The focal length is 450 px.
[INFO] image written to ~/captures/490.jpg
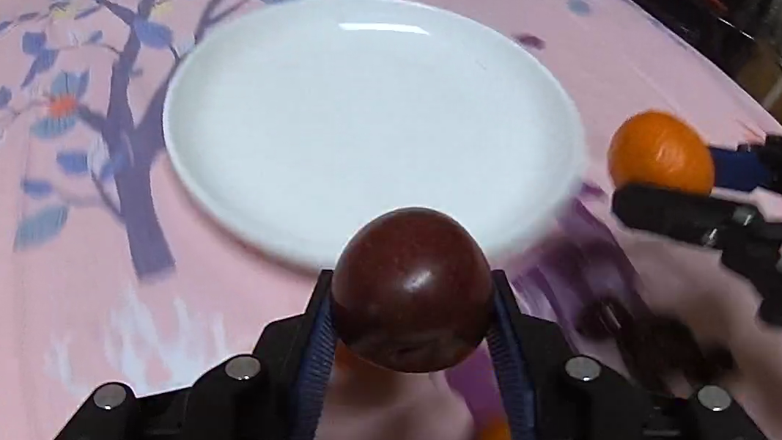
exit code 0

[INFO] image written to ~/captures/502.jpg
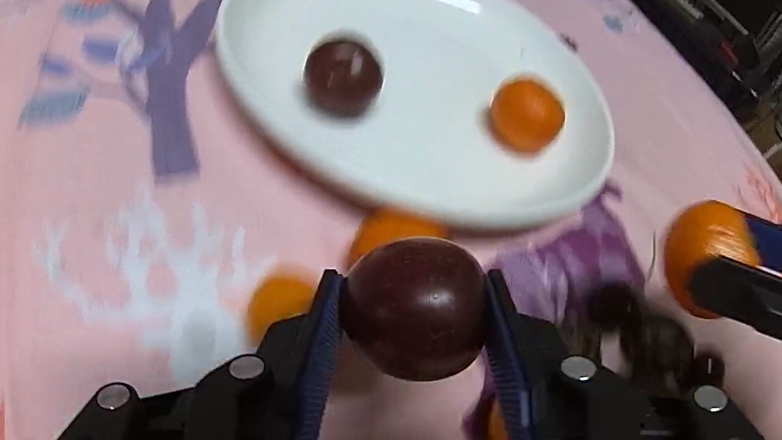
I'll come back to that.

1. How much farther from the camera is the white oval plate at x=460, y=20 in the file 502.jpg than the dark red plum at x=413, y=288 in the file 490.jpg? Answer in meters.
0.253
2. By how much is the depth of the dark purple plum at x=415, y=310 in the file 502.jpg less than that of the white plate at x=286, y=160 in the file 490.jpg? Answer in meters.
0.153
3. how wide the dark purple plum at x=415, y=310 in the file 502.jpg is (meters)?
0.037
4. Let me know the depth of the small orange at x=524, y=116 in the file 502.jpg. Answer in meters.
0.248
